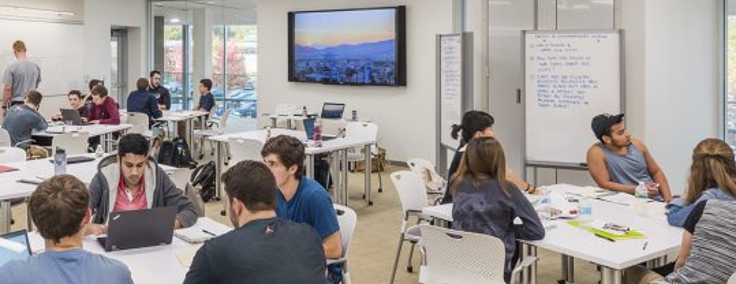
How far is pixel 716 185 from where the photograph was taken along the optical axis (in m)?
4.18

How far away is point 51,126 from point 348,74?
512 cm

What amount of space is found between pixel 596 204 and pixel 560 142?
9.37ft

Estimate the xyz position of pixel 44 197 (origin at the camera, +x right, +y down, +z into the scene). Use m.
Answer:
(-0.99, 0.17, 2.33)

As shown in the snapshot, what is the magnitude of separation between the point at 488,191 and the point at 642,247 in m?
0.77

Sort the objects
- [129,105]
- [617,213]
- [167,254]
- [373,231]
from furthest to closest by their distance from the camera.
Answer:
[129,105]
[373,231]
[617,213]
[167,254]

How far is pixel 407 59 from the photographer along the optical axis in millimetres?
12277

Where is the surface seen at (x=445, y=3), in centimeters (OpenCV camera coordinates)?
(107, -196, 1174)

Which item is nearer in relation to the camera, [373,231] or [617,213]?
[617,213]

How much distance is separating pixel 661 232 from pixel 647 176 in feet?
5.14

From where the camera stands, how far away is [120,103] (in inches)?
598

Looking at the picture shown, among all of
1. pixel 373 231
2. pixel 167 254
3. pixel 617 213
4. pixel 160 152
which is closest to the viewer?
pixel 167 254

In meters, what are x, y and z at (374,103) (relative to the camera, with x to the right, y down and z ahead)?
(0.08, -0.61, 12.73)

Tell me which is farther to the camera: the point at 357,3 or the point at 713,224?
the point at 357,3

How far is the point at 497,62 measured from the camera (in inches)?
360

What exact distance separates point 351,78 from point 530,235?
8.85 meters

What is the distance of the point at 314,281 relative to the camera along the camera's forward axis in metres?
2.70

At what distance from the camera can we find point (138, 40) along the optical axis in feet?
48.4

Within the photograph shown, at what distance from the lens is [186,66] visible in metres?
16.1

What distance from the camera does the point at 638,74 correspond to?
800 cm

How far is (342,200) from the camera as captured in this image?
886 cm

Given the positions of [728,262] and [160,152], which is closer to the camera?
[728,262]

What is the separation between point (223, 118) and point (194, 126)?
1609mm
